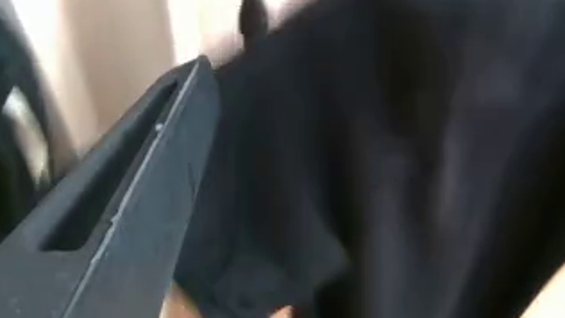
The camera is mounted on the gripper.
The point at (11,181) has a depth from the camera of 42.8cm.
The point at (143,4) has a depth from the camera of 77.2cm.
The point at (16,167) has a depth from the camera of 43.3cm.
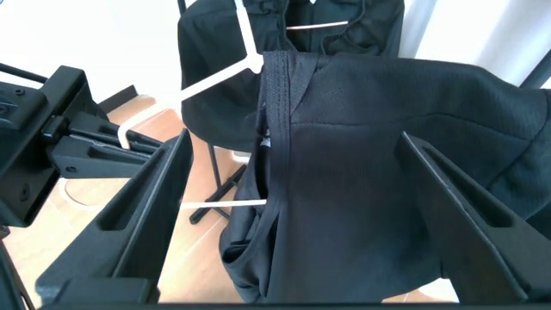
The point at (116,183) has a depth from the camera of 129.4cm.
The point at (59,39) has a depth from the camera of 125.0cm.
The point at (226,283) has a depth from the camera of 105.5cm.
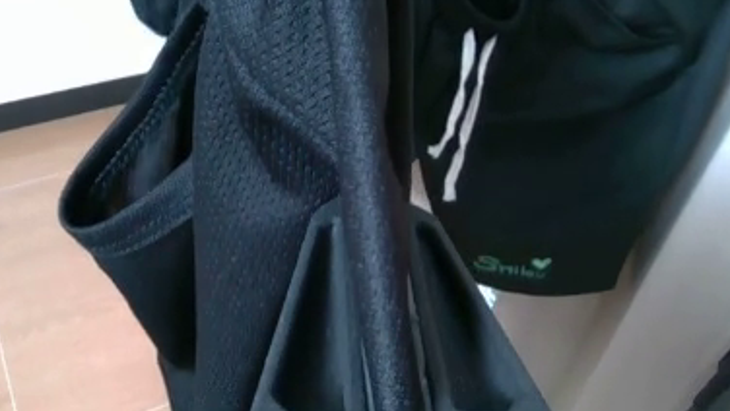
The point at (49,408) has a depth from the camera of 107.4cm.
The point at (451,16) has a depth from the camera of 53.3cm.
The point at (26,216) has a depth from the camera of 139.7cm.
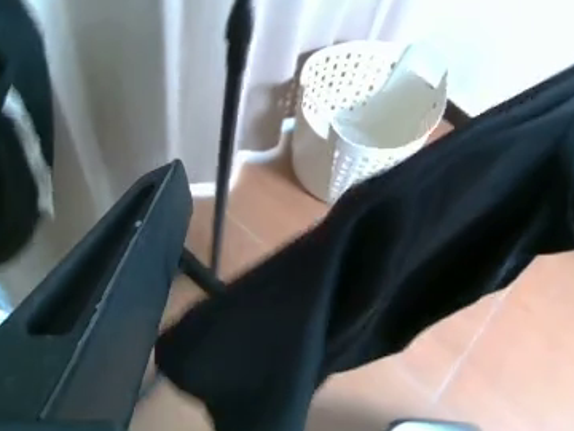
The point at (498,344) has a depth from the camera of 130.5cm.
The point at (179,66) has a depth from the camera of 92.6cm.
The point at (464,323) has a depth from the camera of 132.9cm.
